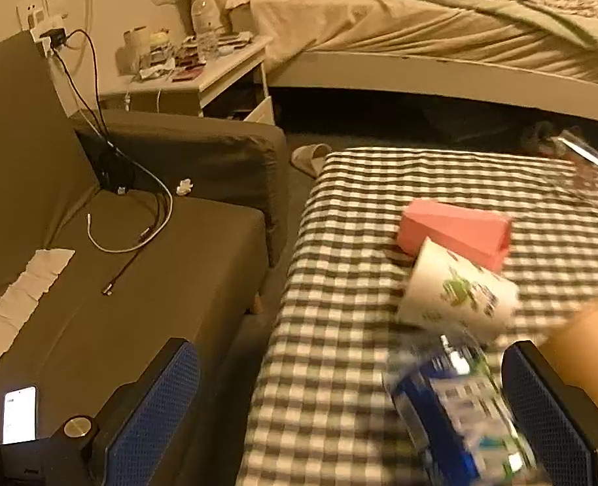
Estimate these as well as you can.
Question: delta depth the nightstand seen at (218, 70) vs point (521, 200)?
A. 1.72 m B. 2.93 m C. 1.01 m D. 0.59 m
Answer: D. 0.59 m

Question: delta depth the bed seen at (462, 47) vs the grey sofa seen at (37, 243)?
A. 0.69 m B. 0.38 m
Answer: B. 0.38 m

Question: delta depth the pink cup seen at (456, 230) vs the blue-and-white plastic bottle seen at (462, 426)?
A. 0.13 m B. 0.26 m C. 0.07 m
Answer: A. 0.13 m

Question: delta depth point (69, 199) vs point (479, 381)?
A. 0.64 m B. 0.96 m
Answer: A. 0.64 m

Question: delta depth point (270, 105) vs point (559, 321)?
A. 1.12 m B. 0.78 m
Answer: A. 1.12 m

